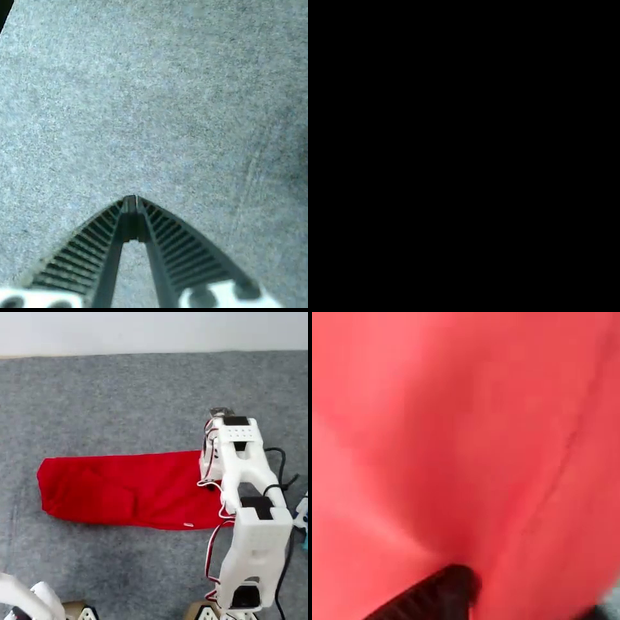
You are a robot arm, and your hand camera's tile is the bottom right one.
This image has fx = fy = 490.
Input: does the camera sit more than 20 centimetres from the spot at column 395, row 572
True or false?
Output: false
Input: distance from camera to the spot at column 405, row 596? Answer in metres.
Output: Its depth is about 0.116 metres.
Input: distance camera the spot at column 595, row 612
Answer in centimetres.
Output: About 11.1 centimetres from the camera.
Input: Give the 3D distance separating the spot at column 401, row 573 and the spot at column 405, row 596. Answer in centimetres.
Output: Best guess: 2.3 centimetres.
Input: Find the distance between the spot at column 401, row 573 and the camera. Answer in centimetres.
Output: It's 13.9 centimetres away.
